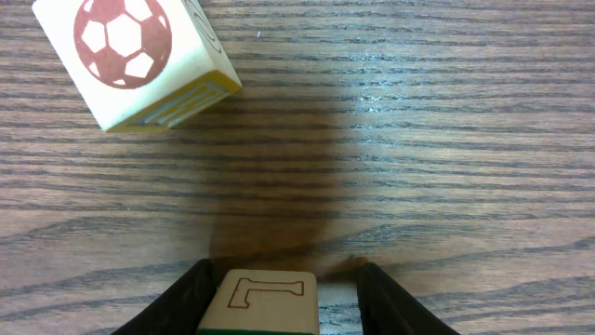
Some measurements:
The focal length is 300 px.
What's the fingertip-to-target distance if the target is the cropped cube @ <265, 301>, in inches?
0.7 in

